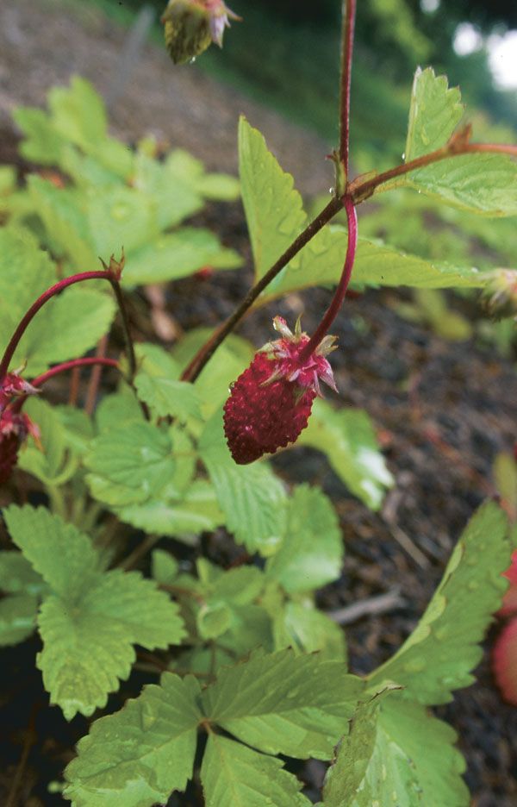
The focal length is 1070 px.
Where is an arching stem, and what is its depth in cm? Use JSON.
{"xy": [341, 284], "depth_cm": 12.6}
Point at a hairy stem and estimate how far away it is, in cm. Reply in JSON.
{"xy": [258, 290], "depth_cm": 14.6}
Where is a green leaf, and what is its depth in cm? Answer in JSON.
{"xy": [368, 268], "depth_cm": 14.5}
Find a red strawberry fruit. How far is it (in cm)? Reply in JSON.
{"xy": [276, 394], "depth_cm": 13.1}
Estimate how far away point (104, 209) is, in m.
0.20
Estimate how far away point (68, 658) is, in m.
0.15
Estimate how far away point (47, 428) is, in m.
0.17
